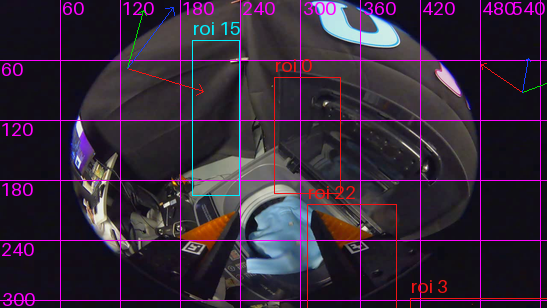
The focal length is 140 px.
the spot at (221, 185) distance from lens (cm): 31.4
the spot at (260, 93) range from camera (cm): 79.9
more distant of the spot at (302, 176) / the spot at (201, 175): spot at (201, 175)
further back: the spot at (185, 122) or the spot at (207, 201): spot at (185, 122)
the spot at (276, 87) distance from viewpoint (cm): 71.9
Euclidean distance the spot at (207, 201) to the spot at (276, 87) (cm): 75.3
